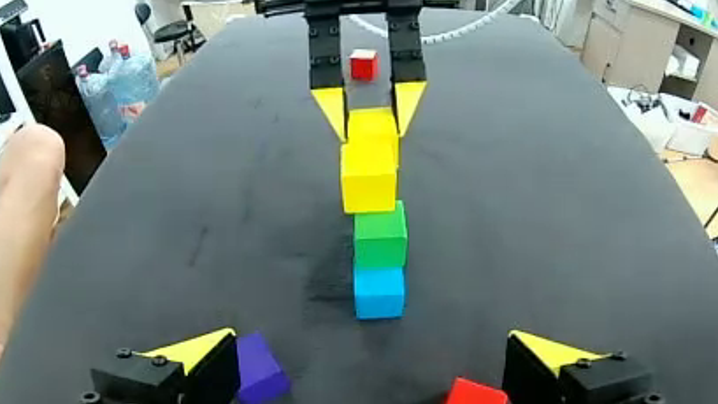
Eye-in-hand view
To fit around the yellow cube at 371,174, the fingers should spread 3.1 centimetres.
Side to side, the width of the blue cube at 378,288 is about 2.9 centimetres.
The green cube at 378,232 is roughly 2.9 centimetres across.
